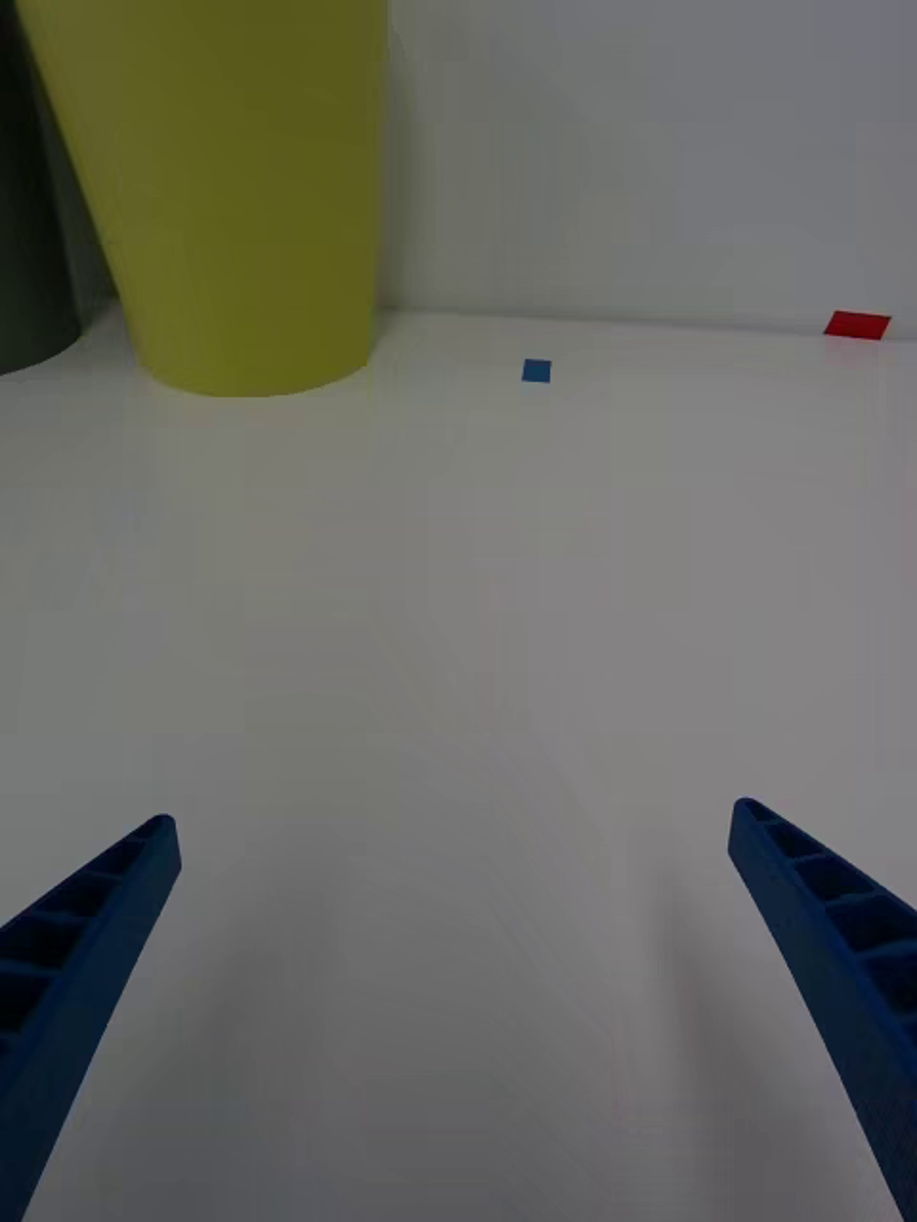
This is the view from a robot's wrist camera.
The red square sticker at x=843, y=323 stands 15 mm high.
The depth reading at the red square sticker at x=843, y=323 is 579 mm.
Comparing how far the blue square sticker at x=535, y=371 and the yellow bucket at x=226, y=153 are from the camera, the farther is the blue square sticker.
